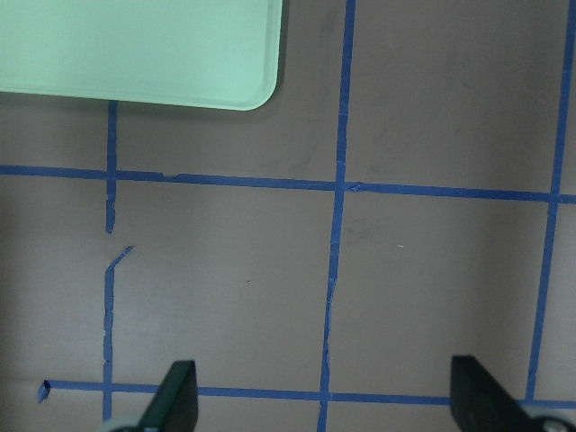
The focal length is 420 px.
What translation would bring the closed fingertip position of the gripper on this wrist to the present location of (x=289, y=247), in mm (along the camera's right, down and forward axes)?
(-12, -24, 298)

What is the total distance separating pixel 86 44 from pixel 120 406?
0.395 metres

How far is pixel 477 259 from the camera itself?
1.524 ft

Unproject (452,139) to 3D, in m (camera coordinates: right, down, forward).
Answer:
(0.176, -0.084, 0.451)

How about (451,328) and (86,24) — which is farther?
(451,328)

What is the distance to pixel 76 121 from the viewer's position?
0.439 meters

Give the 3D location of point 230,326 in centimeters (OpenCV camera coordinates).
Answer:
(-6.5, 12.1, 46.5)

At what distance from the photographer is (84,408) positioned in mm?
471

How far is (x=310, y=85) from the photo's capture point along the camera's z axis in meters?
0.441

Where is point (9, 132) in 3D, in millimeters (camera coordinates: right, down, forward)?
(-295, -90, 439)

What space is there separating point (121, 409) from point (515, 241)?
48.1 cm

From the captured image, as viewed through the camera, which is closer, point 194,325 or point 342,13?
point 342,13

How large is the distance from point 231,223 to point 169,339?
14.8 cm

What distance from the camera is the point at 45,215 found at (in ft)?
1.471

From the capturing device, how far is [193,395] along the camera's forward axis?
0.142 meters

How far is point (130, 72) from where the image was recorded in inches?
17.06

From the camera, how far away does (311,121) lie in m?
0.445

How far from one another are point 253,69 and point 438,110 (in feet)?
0.662

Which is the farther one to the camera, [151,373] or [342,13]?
[151,373]

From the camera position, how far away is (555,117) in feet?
1.478

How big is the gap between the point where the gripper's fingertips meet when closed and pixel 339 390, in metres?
0.348

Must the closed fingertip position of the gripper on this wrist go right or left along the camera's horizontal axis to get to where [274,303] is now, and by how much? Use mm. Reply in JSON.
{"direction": "left", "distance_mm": 29}

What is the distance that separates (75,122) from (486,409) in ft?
1.489

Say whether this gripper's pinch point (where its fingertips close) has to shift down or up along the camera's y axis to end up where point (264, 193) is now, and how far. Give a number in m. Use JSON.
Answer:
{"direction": "up", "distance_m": 0.084}

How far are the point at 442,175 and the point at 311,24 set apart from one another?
0.212 m
